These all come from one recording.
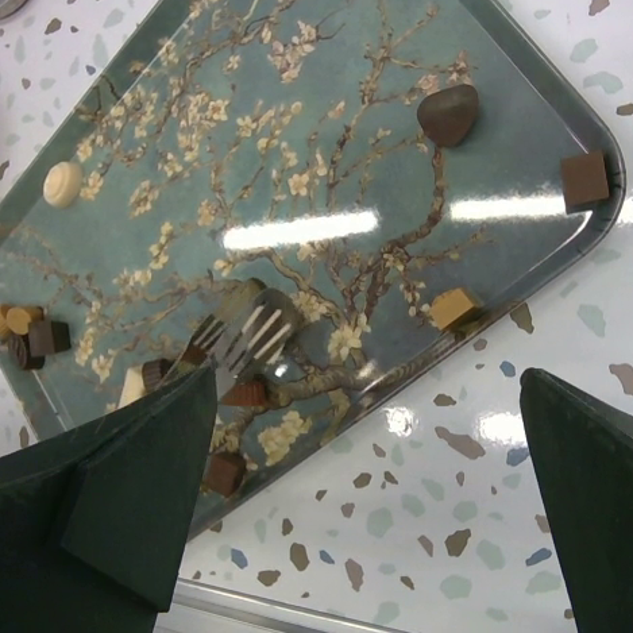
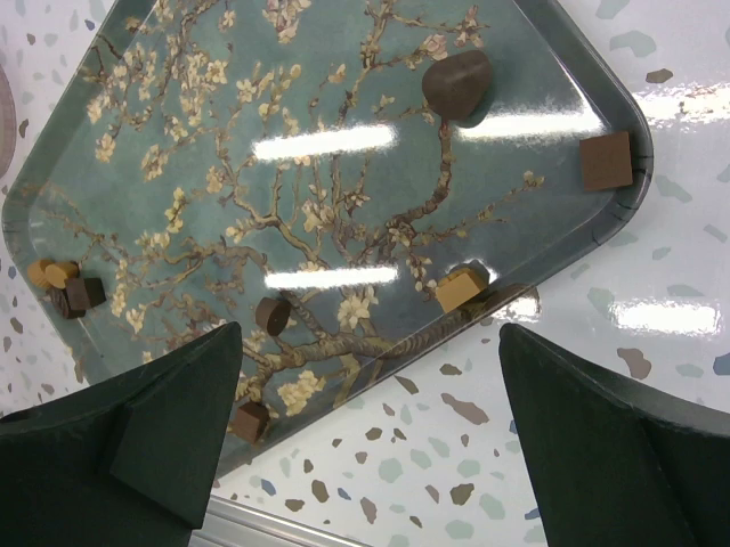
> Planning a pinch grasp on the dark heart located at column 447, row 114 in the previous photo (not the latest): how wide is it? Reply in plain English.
1.3 in wide.
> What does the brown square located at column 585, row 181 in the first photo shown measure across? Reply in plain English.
0.8 in or so.
